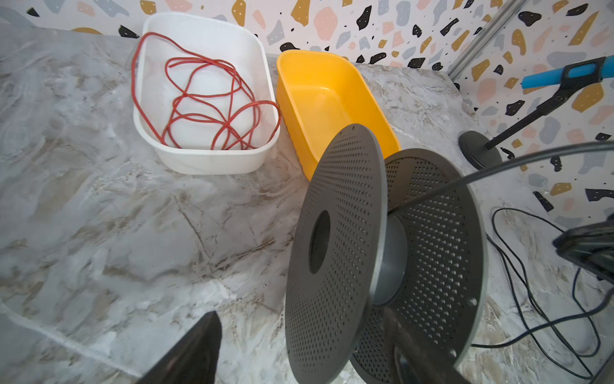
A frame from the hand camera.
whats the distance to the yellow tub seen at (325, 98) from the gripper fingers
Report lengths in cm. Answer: 42.5 cm
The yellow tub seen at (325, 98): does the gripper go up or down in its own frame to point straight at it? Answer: up
